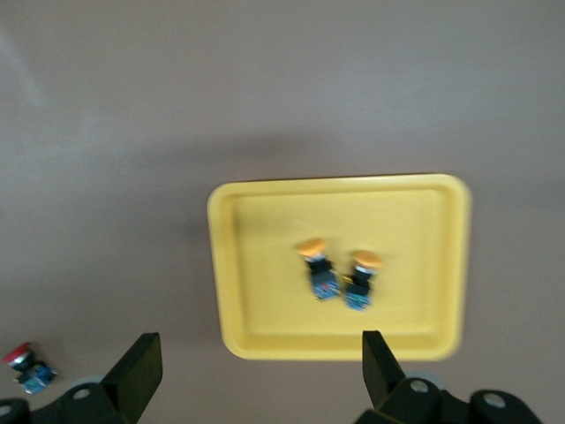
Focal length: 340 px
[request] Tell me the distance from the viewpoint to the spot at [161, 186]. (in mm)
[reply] around 485 mm
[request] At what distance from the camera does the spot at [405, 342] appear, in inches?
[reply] around 19.4 in
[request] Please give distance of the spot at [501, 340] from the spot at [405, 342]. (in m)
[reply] around 0.138 m
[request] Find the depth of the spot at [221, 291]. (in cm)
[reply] around 48.8 cm
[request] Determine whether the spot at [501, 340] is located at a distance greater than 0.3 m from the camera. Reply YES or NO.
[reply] YES
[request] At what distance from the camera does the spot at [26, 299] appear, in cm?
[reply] around 55.3 cm
